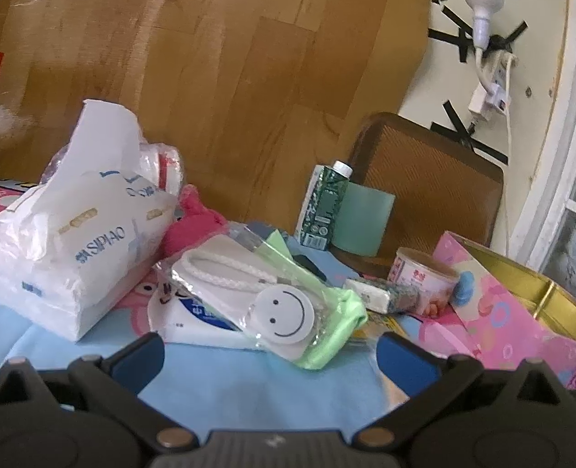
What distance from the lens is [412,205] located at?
56.5 centimetres

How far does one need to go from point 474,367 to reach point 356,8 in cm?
53.4

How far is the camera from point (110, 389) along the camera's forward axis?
6.8 centimetres

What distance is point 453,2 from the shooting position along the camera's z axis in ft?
1.56

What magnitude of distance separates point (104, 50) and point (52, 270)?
0.42 m

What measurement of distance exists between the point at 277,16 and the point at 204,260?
0.40 m

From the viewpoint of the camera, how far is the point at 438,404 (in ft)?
0.22

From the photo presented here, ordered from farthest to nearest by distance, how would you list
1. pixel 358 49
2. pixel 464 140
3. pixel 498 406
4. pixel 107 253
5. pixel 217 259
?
pixel 464 140 > pixel 358 49 > pixel 217 259 > pixel 107 253 > pixel 498 406

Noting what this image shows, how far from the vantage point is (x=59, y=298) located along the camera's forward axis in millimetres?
153

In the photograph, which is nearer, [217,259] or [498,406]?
[498,406]

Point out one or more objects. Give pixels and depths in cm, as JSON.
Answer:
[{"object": "small printed carton", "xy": [380, 293], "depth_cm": 29.9}, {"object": "round tin", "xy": [426, 280], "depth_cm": 35.2}, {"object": "tissue pack", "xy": [74, 253], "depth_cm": 16.2}, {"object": "pink plush toy", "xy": [194, 225], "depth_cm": 27.7}, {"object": "green drink carton", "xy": [323, 205], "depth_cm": 48.5}, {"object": "wooden board", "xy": [220, 56], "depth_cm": 44.7}]

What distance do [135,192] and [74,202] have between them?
2.54 inches

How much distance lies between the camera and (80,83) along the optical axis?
0.42 meters

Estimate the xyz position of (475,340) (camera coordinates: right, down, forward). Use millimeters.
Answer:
(211, 115, 325)

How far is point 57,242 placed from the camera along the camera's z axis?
156 millimetres

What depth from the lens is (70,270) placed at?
155mm

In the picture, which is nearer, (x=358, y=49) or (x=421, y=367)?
(x=421, y=367)

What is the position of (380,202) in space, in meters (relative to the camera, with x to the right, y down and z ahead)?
(0.135, -0.046, 0.484)
